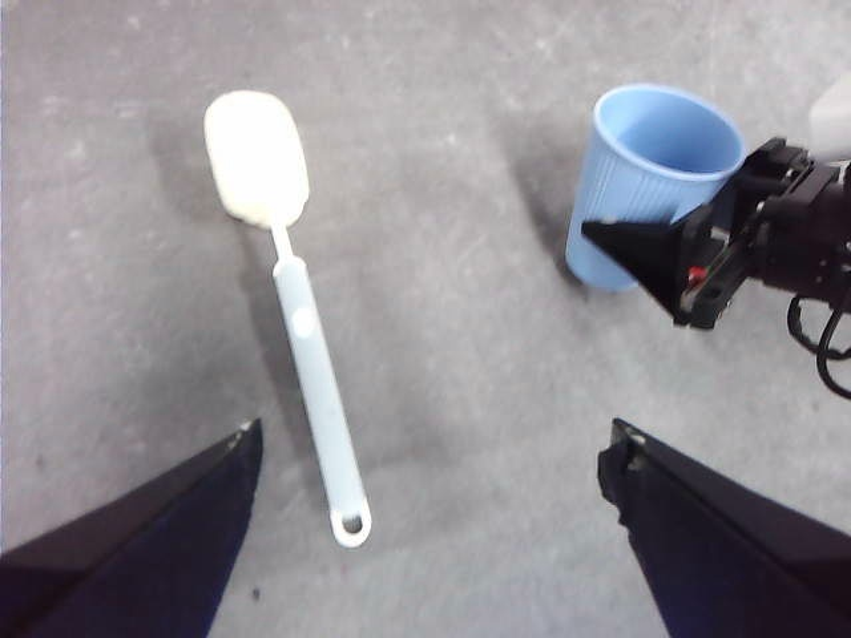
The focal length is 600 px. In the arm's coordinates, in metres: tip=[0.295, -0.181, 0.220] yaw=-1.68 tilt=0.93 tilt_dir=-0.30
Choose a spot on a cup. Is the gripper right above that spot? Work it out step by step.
Cup: pixel (646, 180)
Where the gripper would land: (338, 581)
Offset right in the image ≈ 0.142 m
Offset up in the image ≈ 0.194 m
Image right, in the arm's axes = (cos(yaw), sin(yaw)) = (cos(-1.68), sin(-1.68)) = (-0.109, -0.994)
Image up, in the arm's axes = (-sin(yaw), cos(yaw)) = (0.994, -0.109)
Move = offset right · image right + offset up · image up = 0.142 · (-0.109, -0.994) + 0.194 · (0.994, -0.109) = (0.177, -0.162) m
Target = tip + move = (0.295, -0.181) + (0.177, -0.162) = (0.472, -0.343) m
Length of the move = √(0.177² + (-0.162)²) = 0.240 m
Lined up (within 0.02 m)? 0.240 ≥ 0.02, so no
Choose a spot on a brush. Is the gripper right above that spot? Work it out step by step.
Brush: pixel (297, 291)
Where the gripper would land: (338, 581)
Offset right in the image ≈ -0.040 m
Offset up in the image ≈ 0.151 m
Image right, in the arm's axes = (cos(yaw), sin(yaw)) = (cos(-1.68), sin(-1.68)) = (-0.109, -0.994)
Image up, in the arm's axes = (-sin(yaw), cos(yaw)) = (0.994, -0.109)
Move = offset right · image right + offset up · image up = -0.040 · (-0.109, -0.994) + 0.151 · (0.994, -0.109) = (0.154, 0.023) m
Target = tip + move = (0.295, -0.181) + (0.154, 0.023) = (0.449, -0.158) m
Length of the move = √(0.154² + 0.023²) = 0.156 m
Lined up (within 0.02 m)? 0.156 ≥ 0.02, so no
